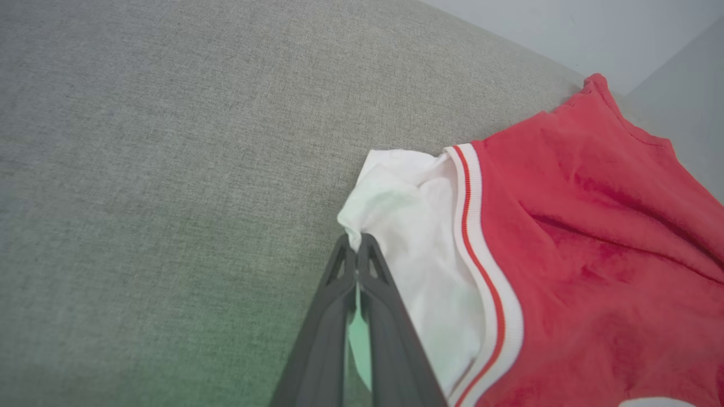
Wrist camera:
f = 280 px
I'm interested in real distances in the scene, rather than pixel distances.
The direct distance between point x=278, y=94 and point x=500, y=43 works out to 27.7 cm.
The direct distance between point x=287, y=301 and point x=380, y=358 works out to 7.3 cm.
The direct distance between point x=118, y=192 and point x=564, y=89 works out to 38.9 cm.
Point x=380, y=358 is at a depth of 6.2 cm.
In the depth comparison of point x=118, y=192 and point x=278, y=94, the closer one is point x=118, y=192.
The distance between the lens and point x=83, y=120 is 12.9 cm.
